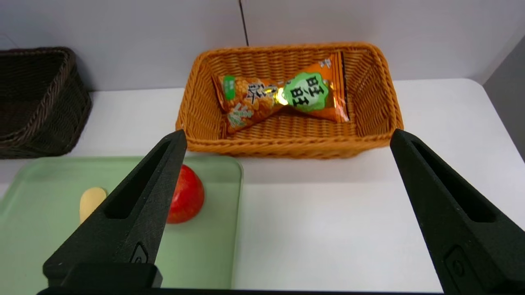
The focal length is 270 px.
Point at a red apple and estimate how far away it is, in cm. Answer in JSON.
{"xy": [188, 195], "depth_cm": 33.3}
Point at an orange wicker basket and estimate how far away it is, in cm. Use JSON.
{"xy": [339, 142], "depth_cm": 31.9}
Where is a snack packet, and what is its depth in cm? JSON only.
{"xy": [252, 96], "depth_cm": 38.7}
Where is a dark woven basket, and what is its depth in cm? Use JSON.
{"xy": [33, 72], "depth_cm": 48.5}
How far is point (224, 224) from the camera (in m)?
0.367
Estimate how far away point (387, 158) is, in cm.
39.8
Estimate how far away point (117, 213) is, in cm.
7.9
